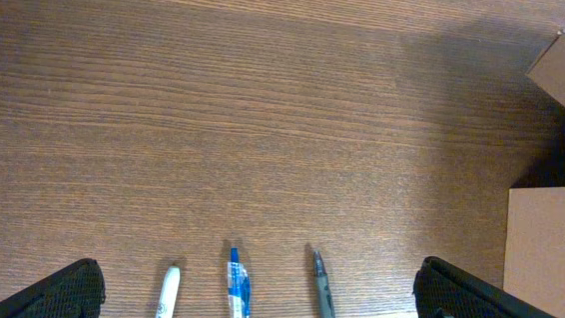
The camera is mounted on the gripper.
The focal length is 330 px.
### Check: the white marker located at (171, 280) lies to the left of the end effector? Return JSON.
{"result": true}

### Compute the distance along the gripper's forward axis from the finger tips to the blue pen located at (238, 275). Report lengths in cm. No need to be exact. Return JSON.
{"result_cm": 10}

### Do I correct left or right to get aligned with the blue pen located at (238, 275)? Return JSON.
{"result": "left"}

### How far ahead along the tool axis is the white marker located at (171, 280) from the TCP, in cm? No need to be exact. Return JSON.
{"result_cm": 10}

